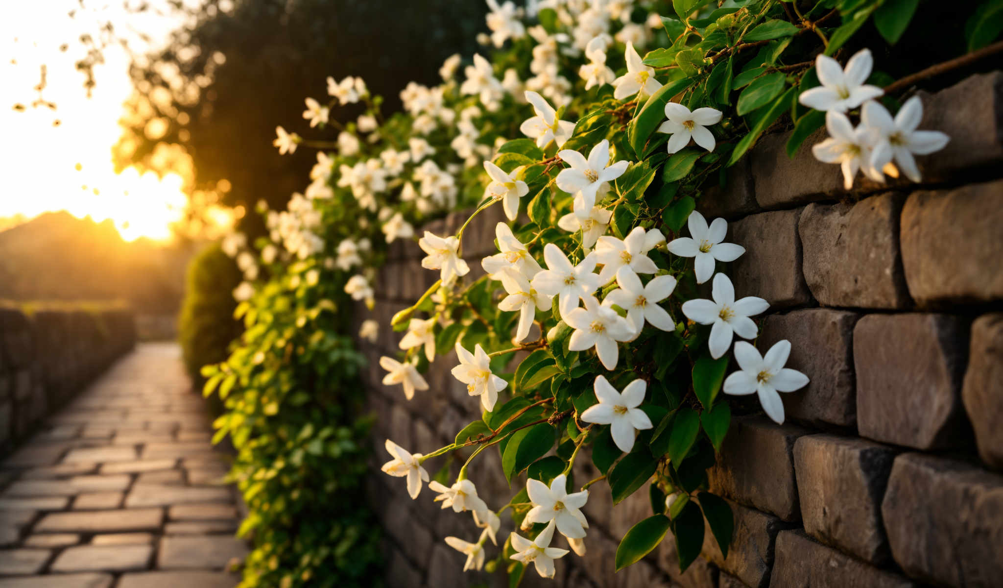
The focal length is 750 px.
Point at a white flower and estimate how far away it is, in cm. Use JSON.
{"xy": [842, 83], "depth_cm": 34.9}
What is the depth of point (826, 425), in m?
0.421
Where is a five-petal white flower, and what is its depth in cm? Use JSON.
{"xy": [725, 315], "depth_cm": 42.1}
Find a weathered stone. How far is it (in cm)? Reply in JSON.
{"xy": [911, 379], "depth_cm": 36.5}
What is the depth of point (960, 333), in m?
0.349
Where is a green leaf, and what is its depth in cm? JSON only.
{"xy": [652, 114], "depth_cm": 44.9}
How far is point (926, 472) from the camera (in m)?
0.353
